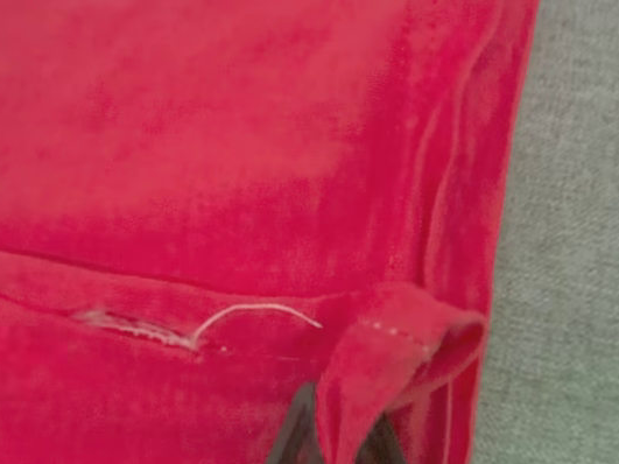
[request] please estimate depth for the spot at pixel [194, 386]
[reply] Close to 93 mm.
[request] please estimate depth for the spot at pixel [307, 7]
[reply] Close to 128 mm.
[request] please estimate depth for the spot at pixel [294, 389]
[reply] Close to 91 mm.
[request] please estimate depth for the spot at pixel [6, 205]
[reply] Close to 112 mm.
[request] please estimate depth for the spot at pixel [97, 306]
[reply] Close to 101 mm.
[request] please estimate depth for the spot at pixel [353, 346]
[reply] Close to 85 mm.
